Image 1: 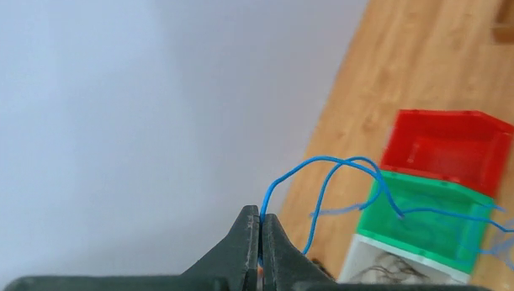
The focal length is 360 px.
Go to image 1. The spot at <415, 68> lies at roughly 77.2 cm from the camera.
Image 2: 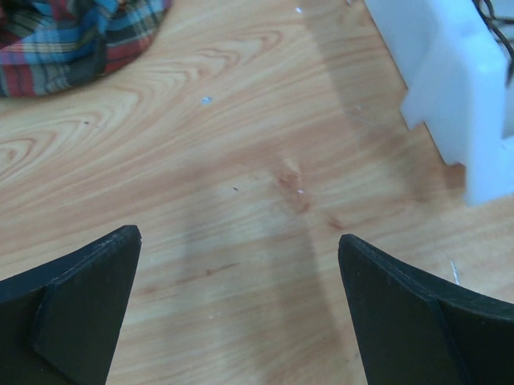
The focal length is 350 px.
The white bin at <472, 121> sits 13.1 cm from the camera.
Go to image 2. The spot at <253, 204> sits 20.2 cm from the camera.
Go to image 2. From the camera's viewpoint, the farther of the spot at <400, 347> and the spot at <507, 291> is the spot at <507, 291>.
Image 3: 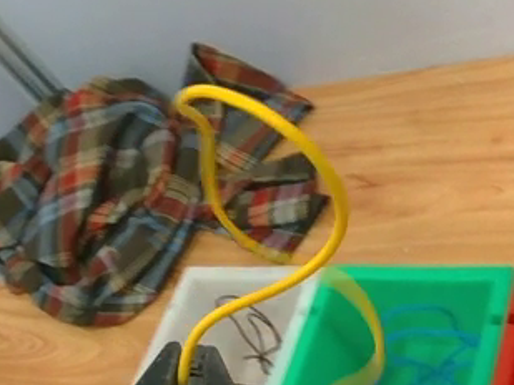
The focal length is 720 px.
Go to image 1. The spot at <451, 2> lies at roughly 77.5 cm from the camera.
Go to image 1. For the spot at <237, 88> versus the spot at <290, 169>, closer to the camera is the spot at <237, 88>.
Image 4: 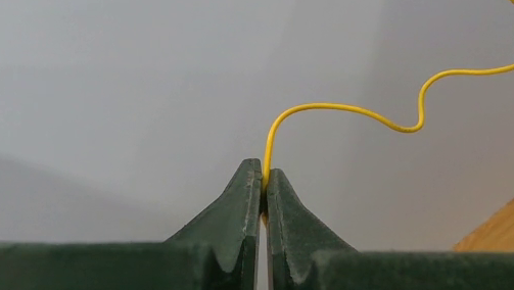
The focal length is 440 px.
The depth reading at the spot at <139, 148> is 68.6 cm.
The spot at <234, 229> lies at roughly 9.0 cm from the camera.
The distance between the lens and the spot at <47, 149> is 64.7 cm.
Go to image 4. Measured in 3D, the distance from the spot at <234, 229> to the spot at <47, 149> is 63.3 cm.
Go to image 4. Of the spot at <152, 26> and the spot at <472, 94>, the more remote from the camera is the spot at <472, 94>.
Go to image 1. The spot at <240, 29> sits 75.0 cm from the camera.
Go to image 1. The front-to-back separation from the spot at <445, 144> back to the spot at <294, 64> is 18.8 cm.
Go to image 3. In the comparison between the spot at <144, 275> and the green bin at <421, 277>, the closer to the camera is the green bin at <421, 277>.
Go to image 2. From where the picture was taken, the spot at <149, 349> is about 19.4 cm away.
